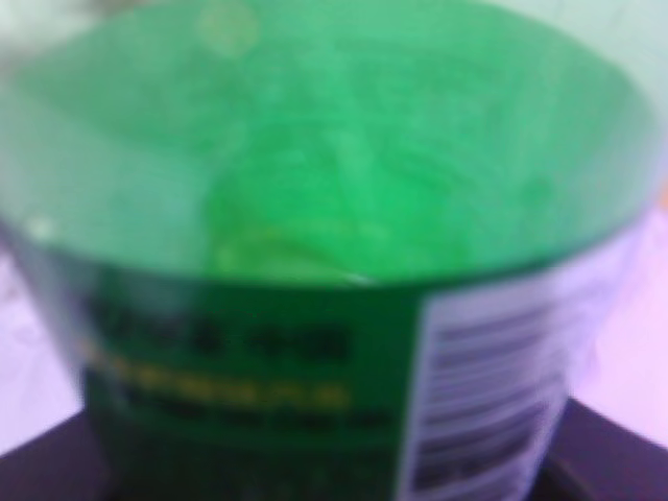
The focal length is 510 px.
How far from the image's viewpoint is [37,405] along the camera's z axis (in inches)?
7.91

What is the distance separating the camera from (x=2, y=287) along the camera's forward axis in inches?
8.43

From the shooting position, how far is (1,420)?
19.0 centimetres
